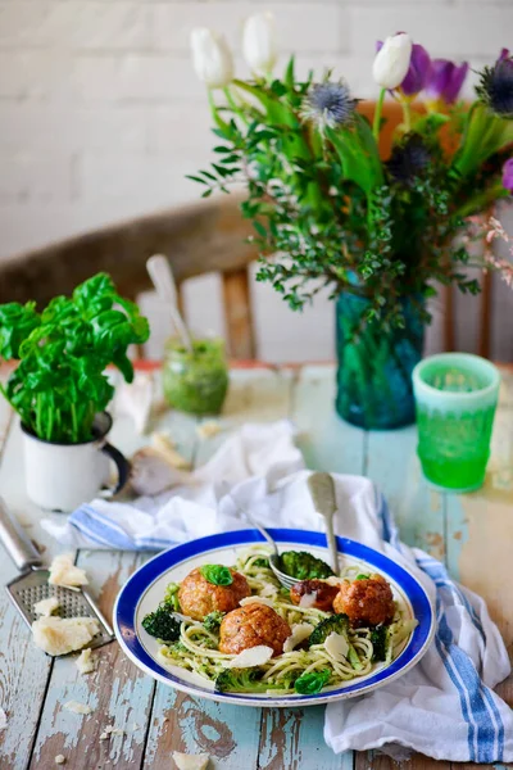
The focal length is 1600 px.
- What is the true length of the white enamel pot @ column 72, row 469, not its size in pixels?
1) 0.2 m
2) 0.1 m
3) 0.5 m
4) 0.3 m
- 2
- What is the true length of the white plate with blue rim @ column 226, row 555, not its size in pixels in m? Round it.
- 0.3 m
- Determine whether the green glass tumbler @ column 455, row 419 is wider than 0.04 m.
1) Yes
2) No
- 1
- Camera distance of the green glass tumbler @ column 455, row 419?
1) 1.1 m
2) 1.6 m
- 2
